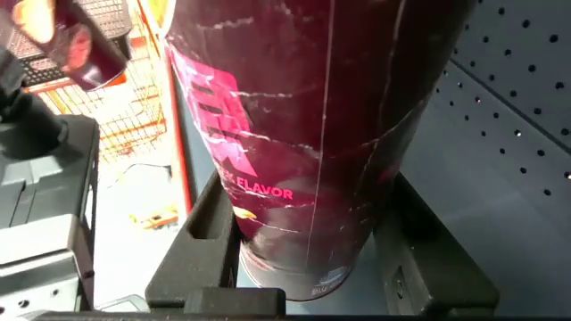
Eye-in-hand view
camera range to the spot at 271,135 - 2.2 in
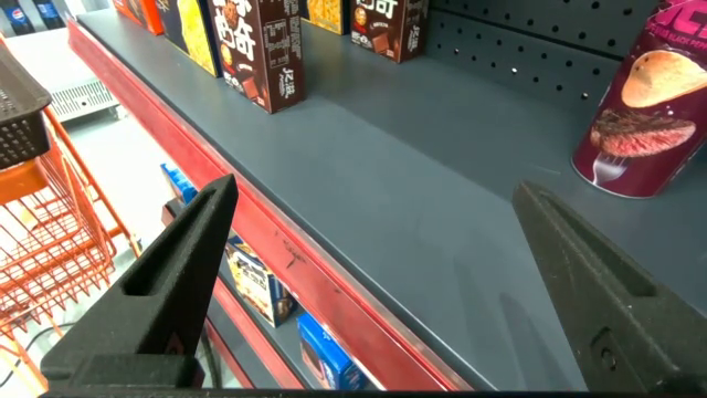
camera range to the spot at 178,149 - 15.0 in
